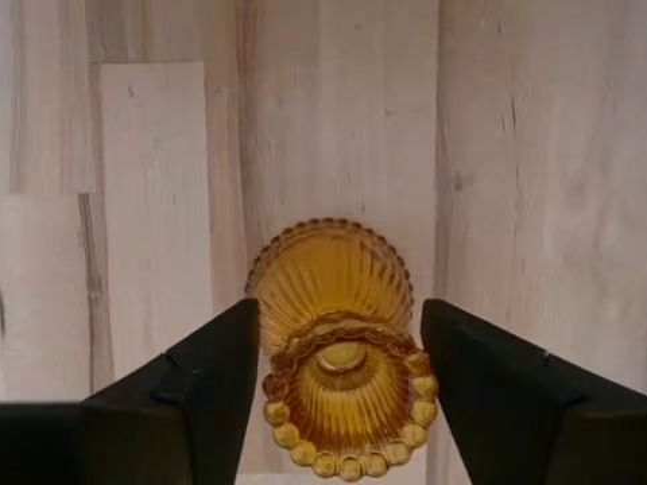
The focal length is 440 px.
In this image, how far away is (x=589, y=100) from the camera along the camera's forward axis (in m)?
0.181

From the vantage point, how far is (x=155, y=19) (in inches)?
6.66

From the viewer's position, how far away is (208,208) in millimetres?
179

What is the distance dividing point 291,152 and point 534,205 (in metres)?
0.103

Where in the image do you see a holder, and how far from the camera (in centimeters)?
(339, 353), 10.7 centimeters

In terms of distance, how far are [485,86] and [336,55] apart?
0.062 meters

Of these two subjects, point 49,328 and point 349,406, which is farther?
point 49,328

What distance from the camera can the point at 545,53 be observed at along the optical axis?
0.178m

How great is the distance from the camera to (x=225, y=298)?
18.3 cm

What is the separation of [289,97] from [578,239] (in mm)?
135

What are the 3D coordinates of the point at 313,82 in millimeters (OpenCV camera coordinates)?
(-4, -64, 175)

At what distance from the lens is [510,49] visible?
0.177 m

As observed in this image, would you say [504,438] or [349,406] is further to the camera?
[349,406]

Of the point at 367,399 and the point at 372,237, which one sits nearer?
the point at 367,399

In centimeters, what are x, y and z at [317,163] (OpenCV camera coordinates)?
(-0.3, -3.2, 17.9)

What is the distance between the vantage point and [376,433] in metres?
0.098

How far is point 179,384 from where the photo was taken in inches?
2.51
